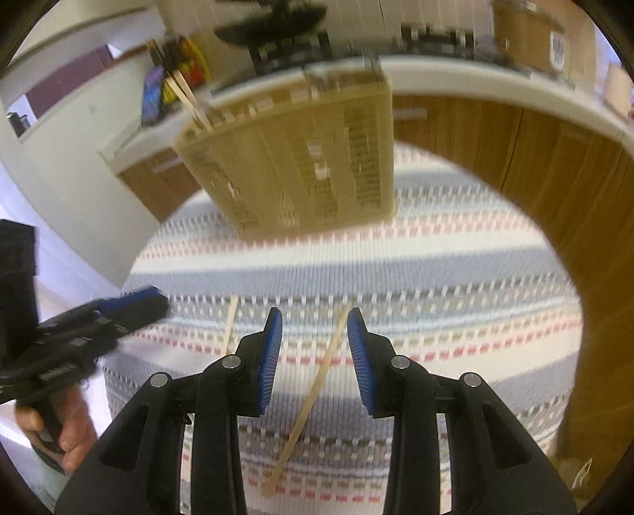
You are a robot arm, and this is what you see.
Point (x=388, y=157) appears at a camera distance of 190 mm.
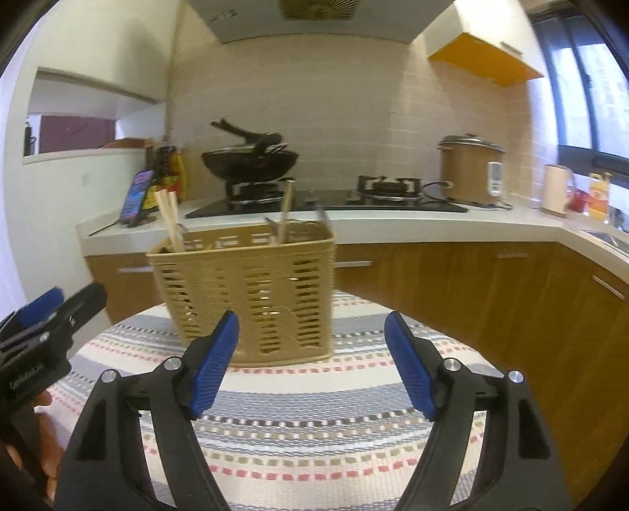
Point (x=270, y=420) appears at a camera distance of 192 mm.
